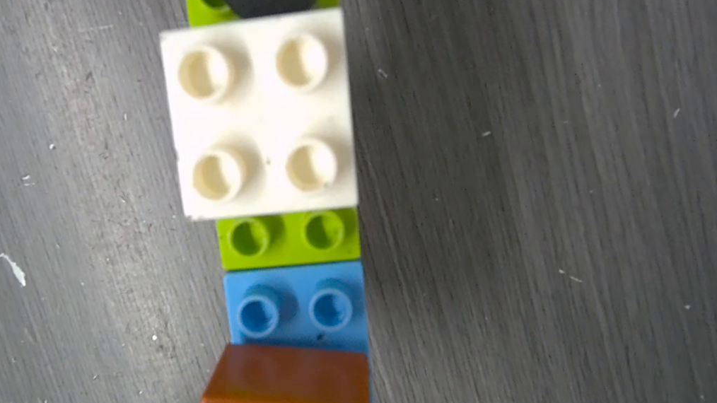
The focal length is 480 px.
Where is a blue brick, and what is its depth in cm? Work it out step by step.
Location: (290, 307)
Edges: (292, 267), (299, 346)
Size in pixels = √((299 − 292)² + (346 − 267)²) = 79 px
Real size ≈ 1.6 cm
Depth = focal length × real size / size in pixels = 480 × 1.6 / 79 = 9.7 cm
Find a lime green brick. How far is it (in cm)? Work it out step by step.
Location: (305, 236)
Edges: (219, 245), (358, 234)
Size in pixels = √((358 − 219)² + (245 − 234)²) = 139 px
Real size ≈ 2.8 cm
Depth = focal length × real size / size in pixels = 480 × 2.8 / 139 = 9.7 cm
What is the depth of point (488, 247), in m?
0.177
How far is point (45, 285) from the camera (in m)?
0.199
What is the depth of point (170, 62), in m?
0.085
